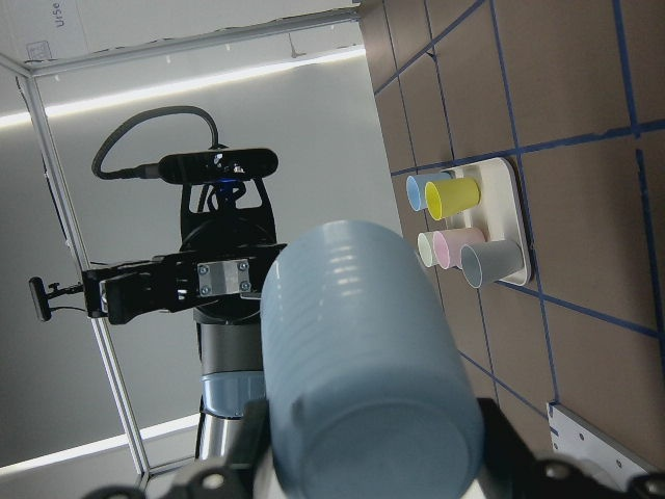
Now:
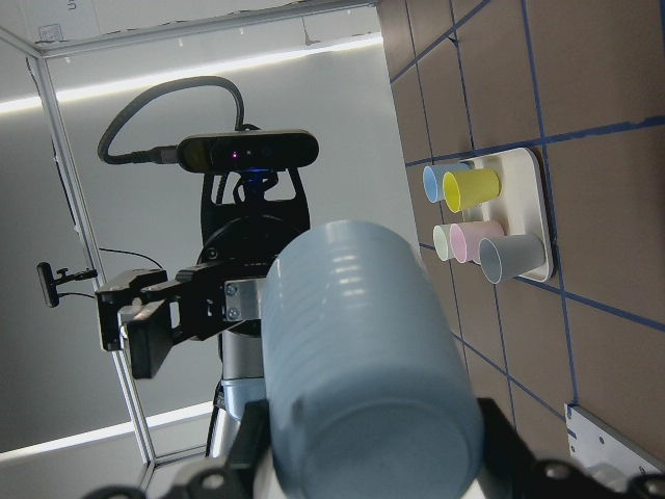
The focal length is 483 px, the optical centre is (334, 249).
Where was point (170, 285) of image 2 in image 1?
moved
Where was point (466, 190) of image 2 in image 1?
[447, 199]
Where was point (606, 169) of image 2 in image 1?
[575, 178]
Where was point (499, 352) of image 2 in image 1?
[484, 354]
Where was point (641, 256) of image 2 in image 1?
[610, 259]
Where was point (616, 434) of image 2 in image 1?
[596, 431]
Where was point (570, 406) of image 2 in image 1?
[552, 405]
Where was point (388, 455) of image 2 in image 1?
moved
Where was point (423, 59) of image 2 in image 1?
[404, 73]
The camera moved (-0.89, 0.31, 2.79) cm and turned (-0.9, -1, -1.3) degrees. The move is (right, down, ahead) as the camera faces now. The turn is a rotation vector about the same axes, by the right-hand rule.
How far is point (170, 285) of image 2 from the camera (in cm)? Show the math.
Same point in image 1: it moved, so can't triangulate
Depth by eye ≈ 22.9 cm
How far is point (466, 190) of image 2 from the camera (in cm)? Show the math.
Same point in image 1: (447, 199)
Lens distortion: small
Without the rotation = (447, 199) rotated by (0.9, 1, 1.3) degrees = (457, 194)
Shift in x = 457 - 466 = -9 px, too small to triangulate
Depth by eye ≈ 86.6 cm
